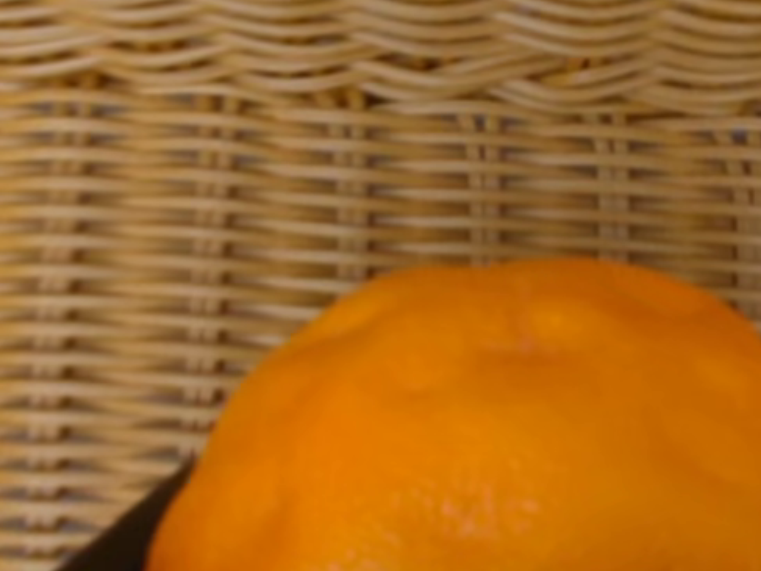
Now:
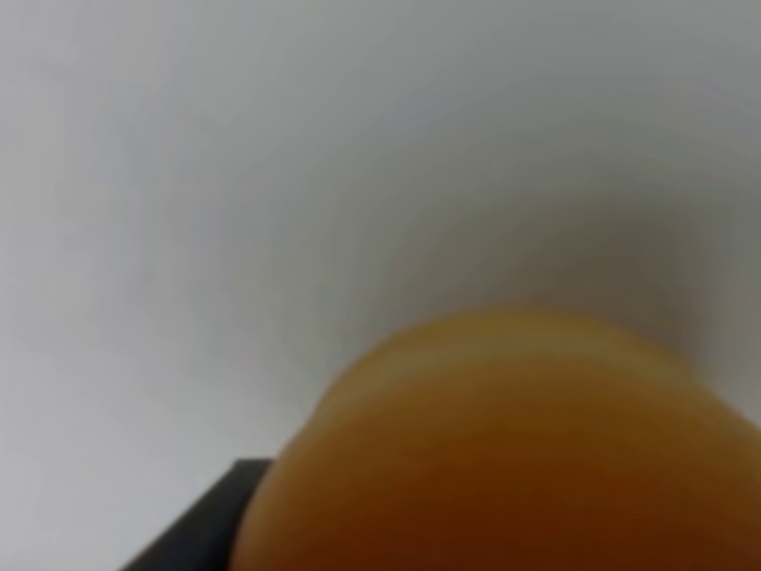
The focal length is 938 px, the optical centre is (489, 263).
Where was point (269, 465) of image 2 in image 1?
on the gripper
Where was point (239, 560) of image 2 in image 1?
on the gripper
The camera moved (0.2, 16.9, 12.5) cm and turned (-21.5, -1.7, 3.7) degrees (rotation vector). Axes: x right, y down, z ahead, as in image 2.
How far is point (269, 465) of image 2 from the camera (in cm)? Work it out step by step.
In image 1: it moves with the camera, so can't triangulate
Depth ≈ 11.4 cm
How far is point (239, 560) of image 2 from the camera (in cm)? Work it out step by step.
In image 1: it moves with the camera, so can't triangulate
Depth ≈ 9.4 cm
